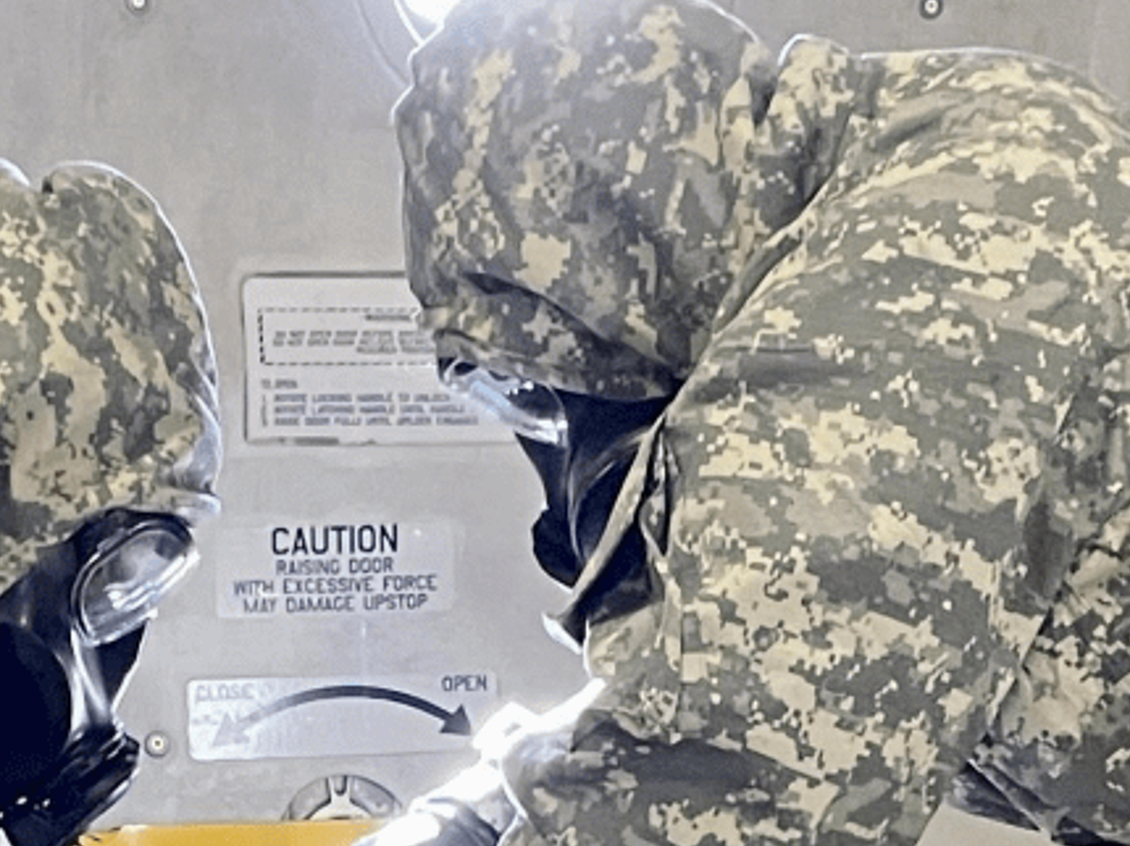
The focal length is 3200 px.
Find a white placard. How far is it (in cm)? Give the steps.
Position in the image: (337, 715)
Edges: (190, 723), (497, 705)
Size in the image = sqrt((497 - 190)^2 + (723 - 705)^2) = 308 px
True size ≈ 21.5 cm
Distance = focal length * true size / size in the image = 3200 * 21.5 / 308 = 223.4 cm
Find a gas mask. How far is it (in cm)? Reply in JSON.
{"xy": [40, 692], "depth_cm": 179.5}
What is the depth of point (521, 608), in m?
2.25
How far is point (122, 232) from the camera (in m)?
1.79
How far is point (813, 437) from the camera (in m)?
1.60
